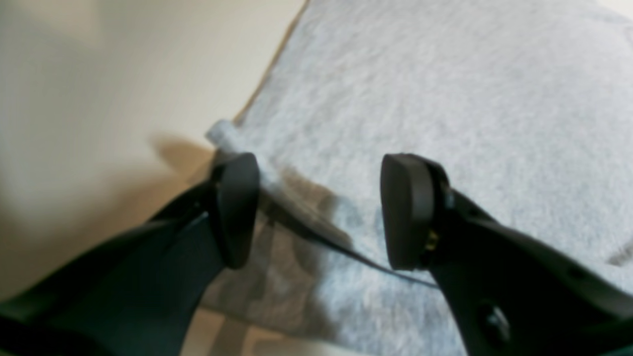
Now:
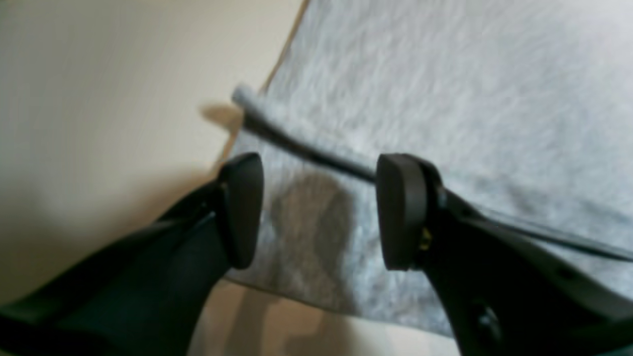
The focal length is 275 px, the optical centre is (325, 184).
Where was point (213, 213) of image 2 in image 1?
on the gripper
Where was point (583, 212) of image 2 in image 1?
hidden
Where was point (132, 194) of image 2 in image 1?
hidden
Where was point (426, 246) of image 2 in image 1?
on the gripper
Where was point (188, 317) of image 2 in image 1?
on the gripper
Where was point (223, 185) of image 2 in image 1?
on the gripper
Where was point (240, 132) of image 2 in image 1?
hidden
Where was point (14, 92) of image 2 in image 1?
out of view
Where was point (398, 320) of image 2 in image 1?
out of view
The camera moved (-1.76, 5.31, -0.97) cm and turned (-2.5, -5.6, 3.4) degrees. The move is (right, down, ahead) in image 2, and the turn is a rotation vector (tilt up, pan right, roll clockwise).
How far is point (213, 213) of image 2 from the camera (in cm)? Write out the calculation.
Match in image 1: it moves with the camera, so can't triangulate
Depth by eye ≈ 8.1 cm
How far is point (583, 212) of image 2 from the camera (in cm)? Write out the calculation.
Match in image 1: hidden, so can't triangulate
Depth by eye ≈ 13.7 cm
